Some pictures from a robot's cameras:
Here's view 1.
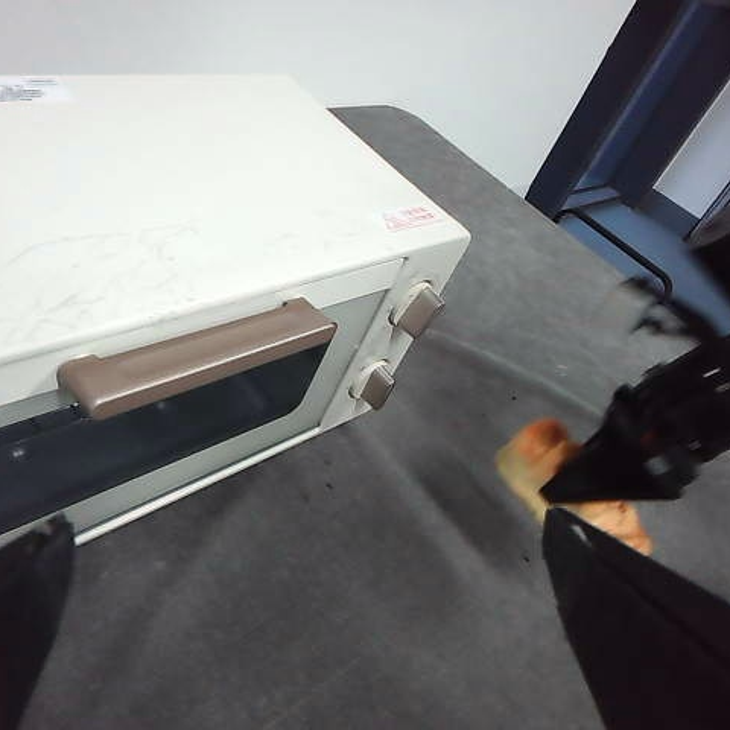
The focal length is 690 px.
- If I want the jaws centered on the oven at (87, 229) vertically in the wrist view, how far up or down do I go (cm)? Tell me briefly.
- It's 1.8 cm up.
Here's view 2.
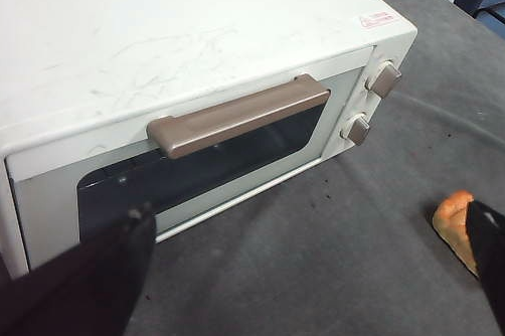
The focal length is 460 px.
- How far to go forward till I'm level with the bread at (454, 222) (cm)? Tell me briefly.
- About 33.5 cm.
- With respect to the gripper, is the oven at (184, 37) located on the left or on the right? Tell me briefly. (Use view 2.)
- I'm going with left.
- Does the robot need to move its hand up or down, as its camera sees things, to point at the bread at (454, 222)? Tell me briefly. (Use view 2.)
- The answer is down.
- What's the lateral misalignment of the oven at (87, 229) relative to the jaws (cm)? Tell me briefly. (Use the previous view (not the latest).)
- 10.5 cm to the left or so.
